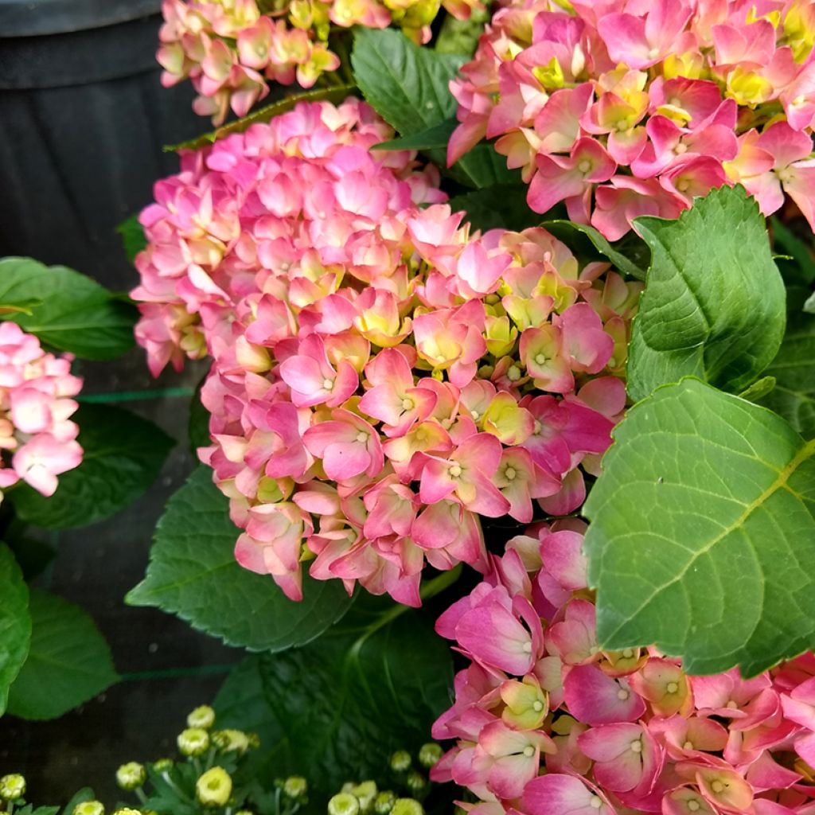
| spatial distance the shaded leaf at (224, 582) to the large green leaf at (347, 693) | 71 mm. |
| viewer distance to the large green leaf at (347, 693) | 486 mm. |
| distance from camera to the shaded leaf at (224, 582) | 446 mm. |
